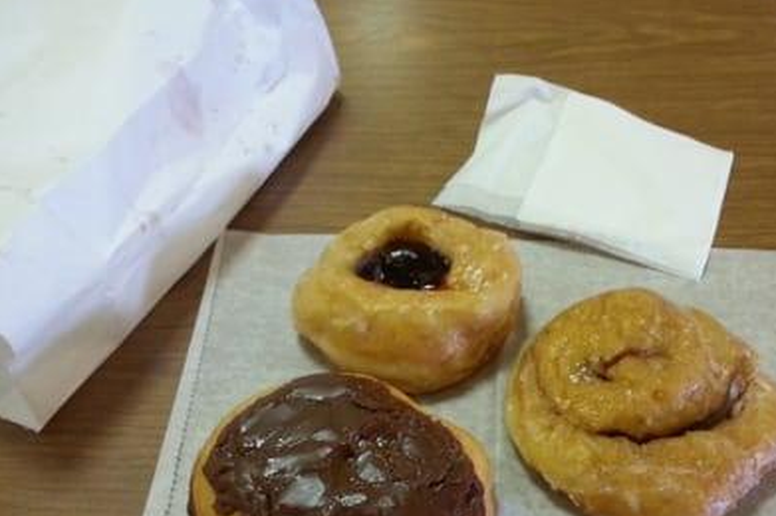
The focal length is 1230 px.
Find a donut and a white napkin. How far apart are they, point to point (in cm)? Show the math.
Donut: at (340, 509), depth ≈ 39.2 cm
White napkin: at (590, 175), depth ≈ 52.5 cm
Difference across the image ≈ 15.6 cm
Depth difference = 52.5 - 39.2 = 13.3 cm
Straight-line distance = √(difference across the image² + depth difference²) = √(15.6² + 13.3²) = 20.5 cm
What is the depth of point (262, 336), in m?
0.477
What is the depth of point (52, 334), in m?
0.440
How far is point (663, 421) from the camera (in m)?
0.432
